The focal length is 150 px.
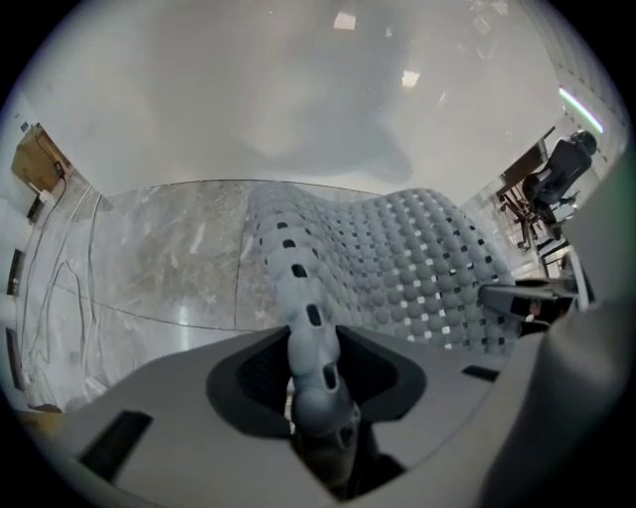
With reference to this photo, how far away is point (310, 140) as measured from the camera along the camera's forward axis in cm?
26.3

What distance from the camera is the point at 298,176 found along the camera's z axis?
13.61 inches

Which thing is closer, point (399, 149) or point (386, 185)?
point (399, 149)

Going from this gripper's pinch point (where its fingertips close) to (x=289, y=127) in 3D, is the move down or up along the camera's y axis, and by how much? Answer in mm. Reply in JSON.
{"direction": "up", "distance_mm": 298}

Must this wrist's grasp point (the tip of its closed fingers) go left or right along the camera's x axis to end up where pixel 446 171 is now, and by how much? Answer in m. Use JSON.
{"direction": "right", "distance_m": 0.347}

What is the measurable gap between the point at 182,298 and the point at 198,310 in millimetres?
43

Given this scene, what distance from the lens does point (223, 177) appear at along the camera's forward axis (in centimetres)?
32.0

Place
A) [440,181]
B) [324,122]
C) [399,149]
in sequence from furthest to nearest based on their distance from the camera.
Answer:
[440,181], [399,149], [324,122]

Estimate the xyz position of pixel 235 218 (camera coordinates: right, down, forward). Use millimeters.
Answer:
(-179, -78, 301)

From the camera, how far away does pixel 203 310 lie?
230mm

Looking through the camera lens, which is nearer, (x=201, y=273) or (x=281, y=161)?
(x=201, y=273)

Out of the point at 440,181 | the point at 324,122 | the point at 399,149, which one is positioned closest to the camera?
the point at 324,122

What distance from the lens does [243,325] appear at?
0.781ft

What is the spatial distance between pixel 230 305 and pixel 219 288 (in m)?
0.04

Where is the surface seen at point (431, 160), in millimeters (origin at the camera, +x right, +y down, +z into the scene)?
(286, -234, 281)

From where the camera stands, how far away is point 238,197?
31.9 cm

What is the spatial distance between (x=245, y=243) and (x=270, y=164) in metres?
0.19

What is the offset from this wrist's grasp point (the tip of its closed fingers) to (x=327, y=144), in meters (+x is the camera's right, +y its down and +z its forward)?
(0.015, -0.285, 0.162)

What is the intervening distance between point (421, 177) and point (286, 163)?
35.8cm

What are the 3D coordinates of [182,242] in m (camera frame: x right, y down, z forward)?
(-0.289, -0.025, 0.259)

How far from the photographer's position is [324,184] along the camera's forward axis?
0.37 metres

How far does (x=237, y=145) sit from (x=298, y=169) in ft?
0.49

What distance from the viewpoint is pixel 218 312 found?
23.6 centimetres

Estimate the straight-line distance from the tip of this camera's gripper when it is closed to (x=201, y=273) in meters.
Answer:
0.27

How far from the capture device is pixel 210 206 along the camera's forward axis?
299 millimetres

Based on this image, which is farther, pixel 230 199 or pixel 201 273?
pixel 230 199

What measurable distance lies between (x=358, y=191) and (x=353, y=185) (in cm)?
2.8
